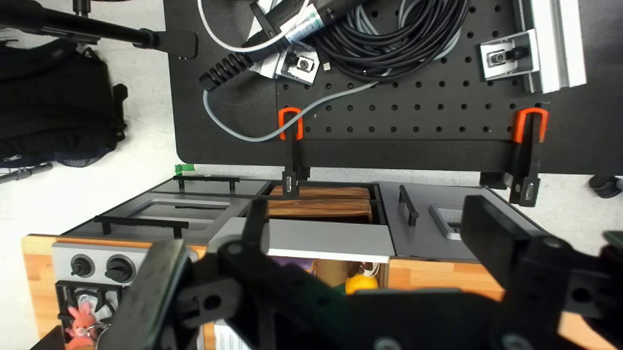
Operator: Guess how far the sink at pixel (449, 220) is from the lens.
[a] 76.4 centimeters
[b] 50.2 centimeters
Robot: a
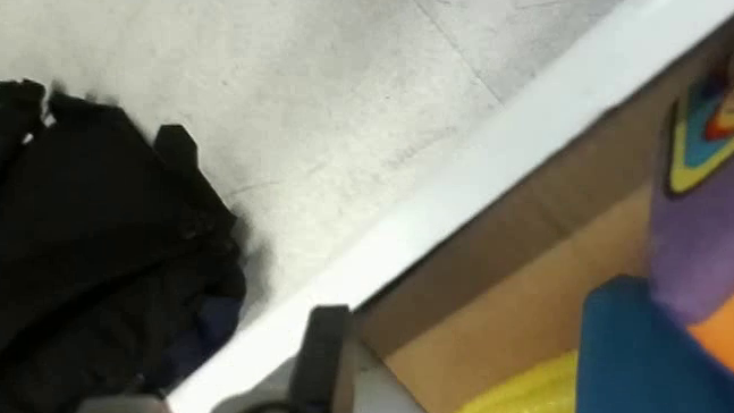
Operator: Guess how far the surface at (85, 376) is from the lens.
[a] 40.4 centimeters
[b] 93.5 centimeters
[c] 142.3 centimeters
[d] 61.5 centimeters
Robot: b
